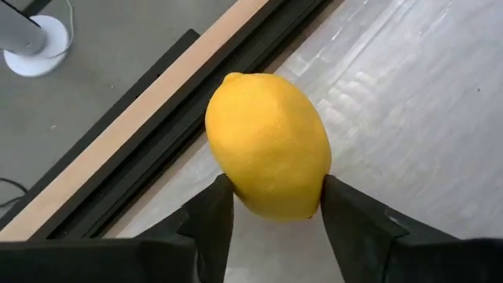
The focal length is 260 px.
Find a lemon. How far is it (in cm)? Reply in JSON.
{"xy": [269, 145], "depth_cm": 9.2}
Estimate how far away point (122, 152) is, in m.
0.14
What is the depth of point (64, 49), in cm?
111.7
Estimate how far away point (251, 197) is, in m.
0.10
